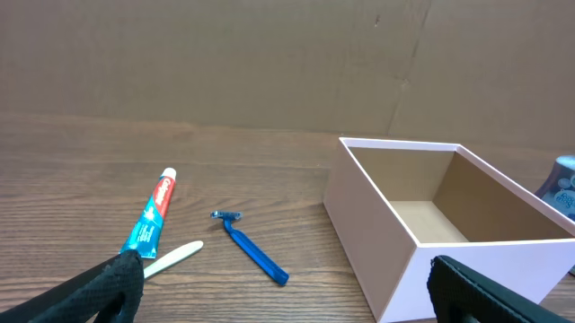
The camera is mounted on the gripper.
Gripper-view vertical move to the blue razor:
down
end effector lateral offset to the blue razor:
left: 0.8 centimetres
fingertips to the toothpaste tube along approach axis:
15.9 centimetres
viewer distance to the blue razor:
28.8 centimetres
the toothpaste tube left or right of hand:
left
